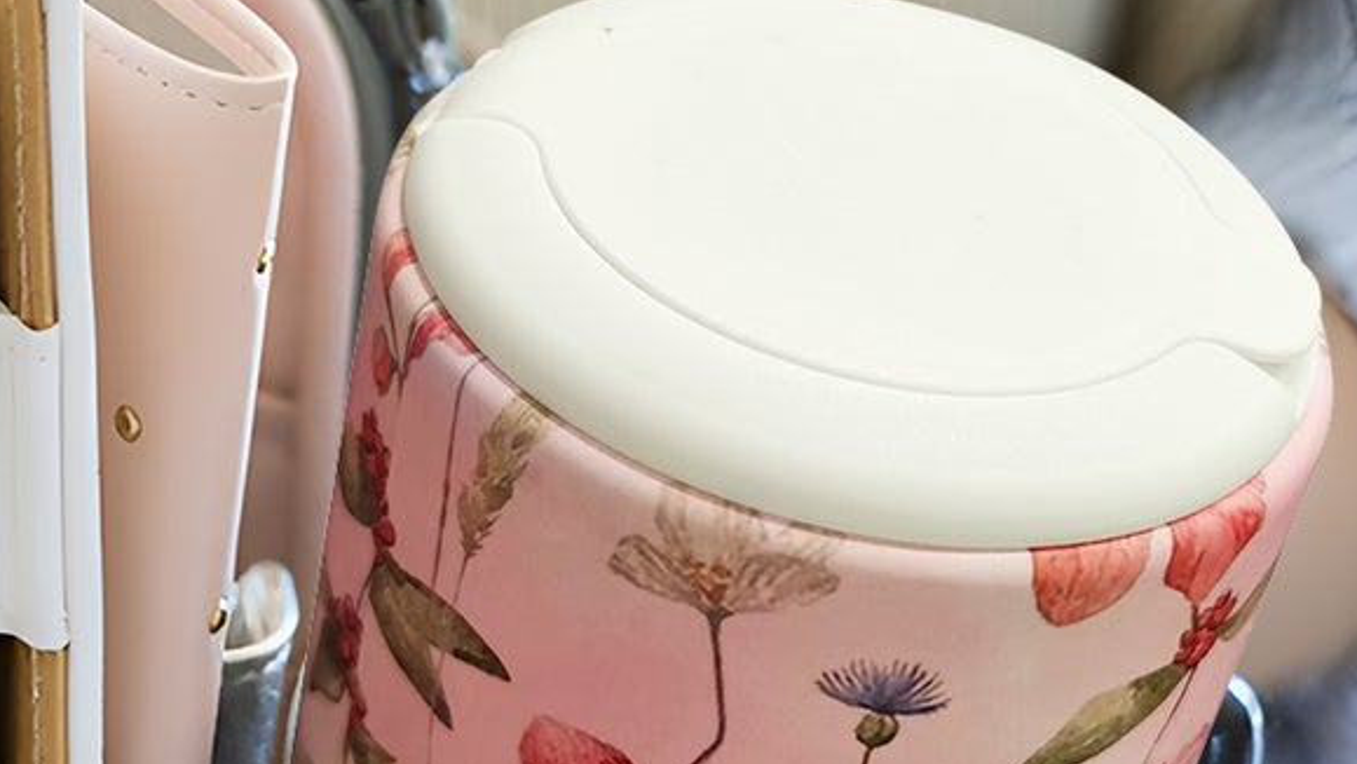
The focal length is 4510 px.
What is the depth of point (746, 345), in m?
0.403
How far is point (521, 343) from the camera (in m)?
0.406
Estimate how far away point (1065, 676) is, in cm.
40.1
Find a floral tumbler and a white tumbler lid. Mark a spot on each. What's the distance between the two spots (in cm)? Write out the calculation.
Floral tumbler: at (760, 624), depth ≈ 39.8 cm
White tumbler lid: at (865, 268), depth ≈ 41.5 cm
Offset in the image plane ≈ 3.6 cm
Depth offset = 41.5 − 39.8 = 1.7 cm
Distance = √(offset in the image plane² + depth offset²) = √(3.6² + 1.7²) = 4.0 cm
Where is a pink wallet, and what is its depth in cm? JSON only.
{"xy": [165, 418], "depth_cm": 42.7}
